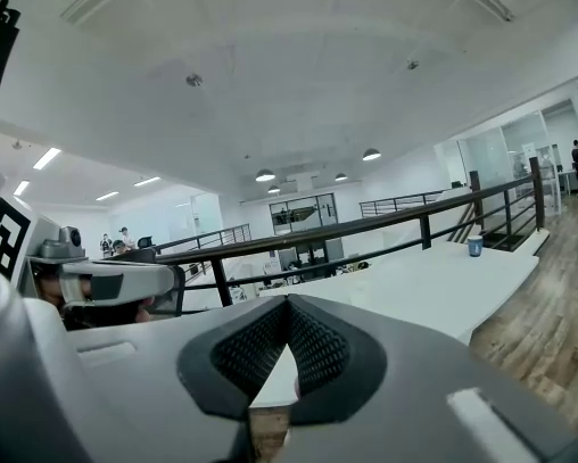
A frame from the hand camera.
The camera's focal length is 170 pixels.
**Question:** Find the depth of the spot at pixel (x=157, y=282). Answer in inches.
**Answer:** Maybe 5.2 in.

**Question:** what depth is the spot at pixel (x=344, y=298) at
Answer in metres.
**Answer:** Estimated at 0.684 m.

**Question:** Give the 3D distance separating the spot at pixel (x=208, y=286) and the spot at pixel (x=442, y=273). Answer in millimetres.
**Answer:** Looks like 1308 mm.

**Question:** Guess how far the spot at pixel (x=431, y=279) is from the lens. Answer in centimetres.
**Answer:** Roughly 60.1 cm from the viewpoint.

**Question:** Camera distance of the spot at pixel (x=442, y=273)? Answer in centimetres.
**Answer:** Approximately 60.5 cm.

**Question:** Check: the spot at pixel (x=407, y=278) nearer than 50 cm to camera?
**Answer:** Nope.

